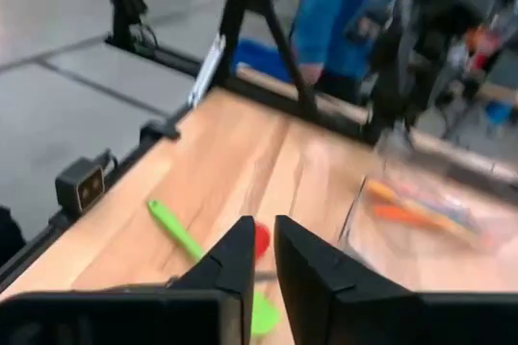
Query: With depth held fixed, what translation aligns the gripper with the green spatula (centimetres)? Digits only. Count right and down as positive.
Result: [2.1, 17.7]
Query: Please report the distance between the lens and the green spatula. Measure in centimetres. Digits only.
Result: 30.5
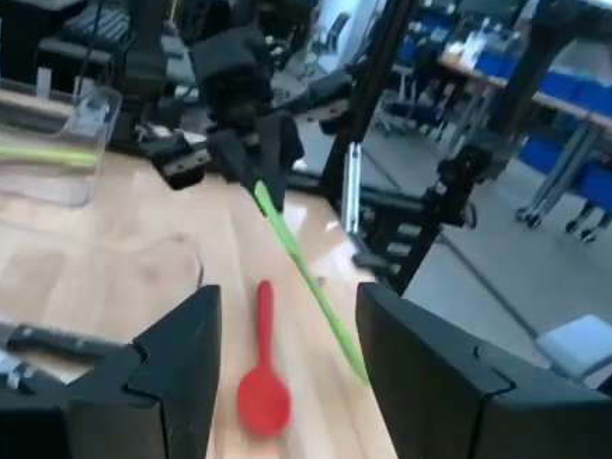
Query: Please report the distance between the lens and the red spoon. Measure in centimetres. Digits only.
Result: 33.7
